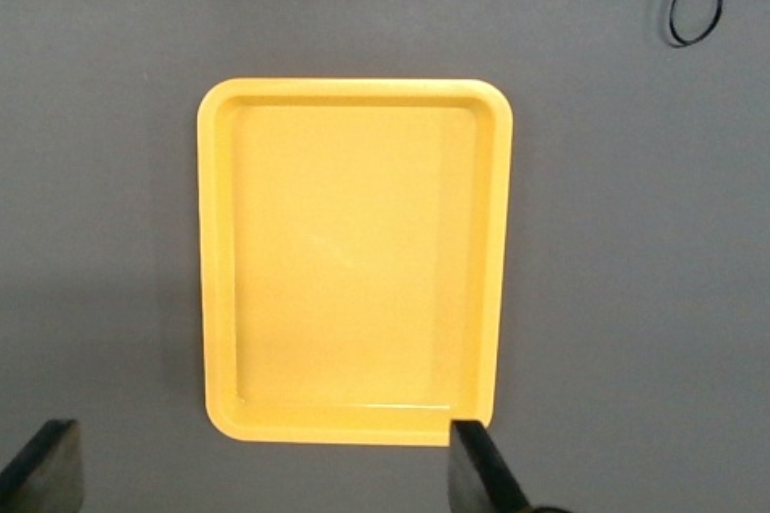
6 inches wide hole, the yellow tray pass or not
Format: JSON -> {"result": false}
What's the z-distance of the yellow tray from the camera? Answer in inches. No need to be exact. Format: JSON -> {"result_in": 23}
